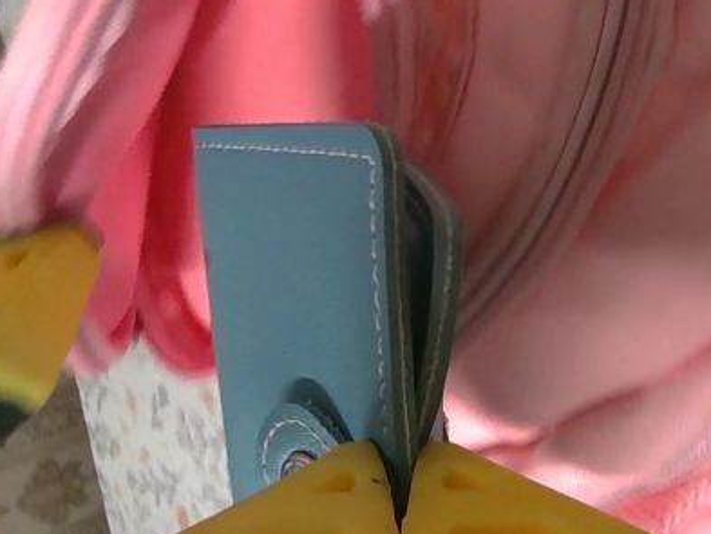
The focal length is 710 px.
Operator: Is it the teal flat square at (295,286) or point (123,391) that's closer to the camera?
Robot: teal flat square at (295,286)
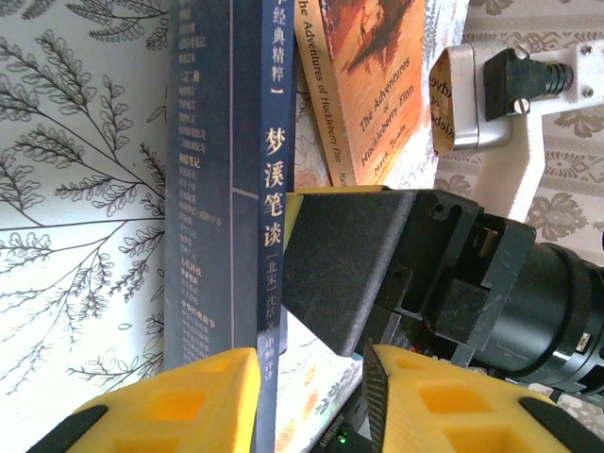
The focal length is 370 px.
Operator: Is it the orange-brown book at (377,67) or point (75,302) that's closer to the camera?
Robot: point (75,302)
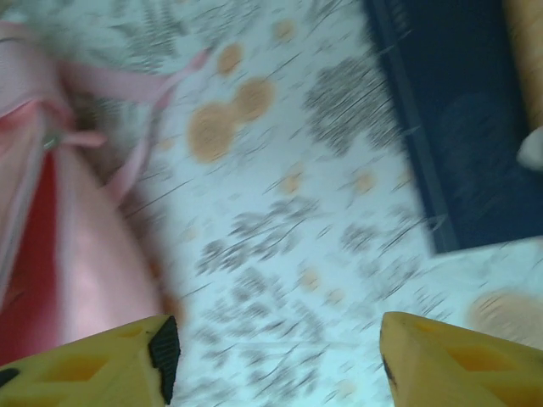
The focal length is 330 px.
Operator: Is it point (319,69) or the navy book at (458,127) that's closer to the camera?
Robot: navy book at (458,127)
